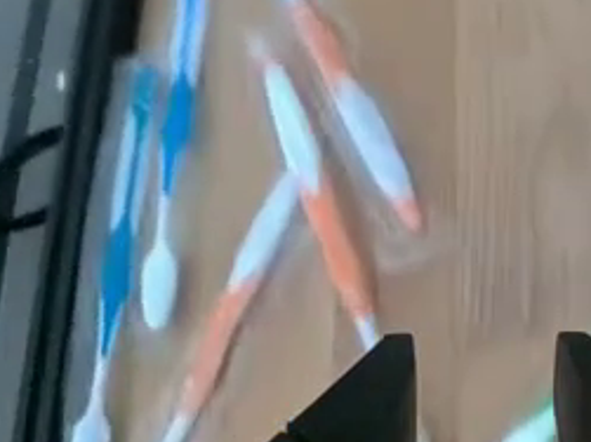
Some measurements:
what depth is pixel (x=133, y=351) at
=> Around 0.31 metres.
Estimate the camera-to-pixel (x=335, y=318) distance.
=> Around 0.28 metres.
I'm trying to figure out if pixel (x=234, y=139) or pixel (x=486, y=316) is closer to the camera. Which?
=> Pixel (x=486, y=316) is closer.
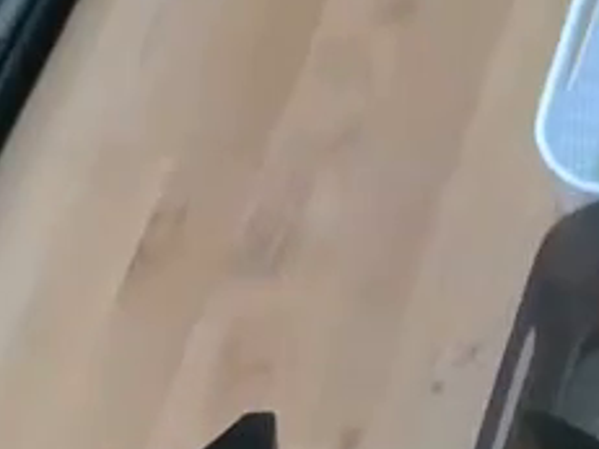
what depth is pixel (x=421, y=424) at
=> Around 0.33 metres.
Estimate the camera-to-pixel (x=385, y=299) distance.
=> Around 0.36 metres.
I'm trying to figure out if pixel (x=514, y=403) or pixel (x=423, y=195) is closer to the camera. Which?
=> Pixel (x=514, y=403) is closer.
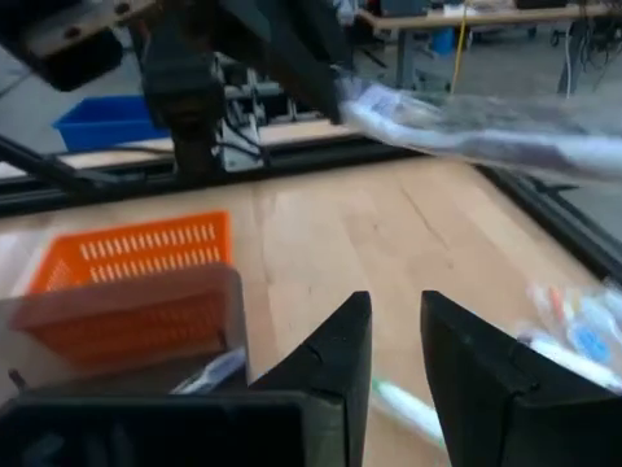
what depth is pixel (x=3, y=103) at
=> Around 3.44 metres.
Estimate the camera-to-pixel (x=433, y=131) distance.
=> Around 0.13 metres.
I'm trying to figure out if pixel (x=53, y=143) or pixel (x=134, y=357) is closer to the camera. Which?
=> Pixel (x=134, y=357) is closer.
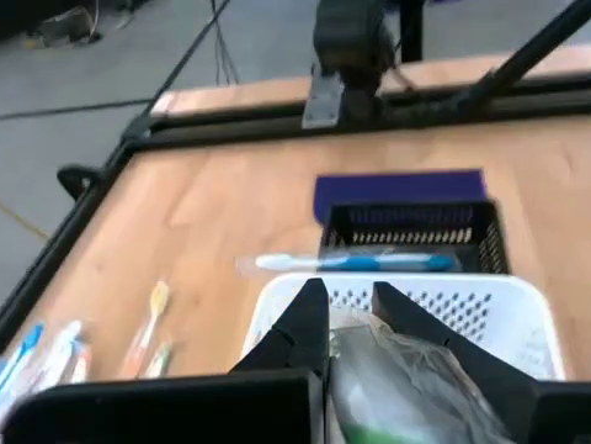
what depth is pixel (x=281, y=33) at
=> Around 2.97 metres.
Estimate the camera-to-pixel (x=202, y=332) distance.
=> Around 0.38 metres.
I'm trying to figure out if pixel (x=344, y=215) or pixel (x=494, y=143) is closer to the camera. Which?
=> Pixel (x=344, y=215) is closer.
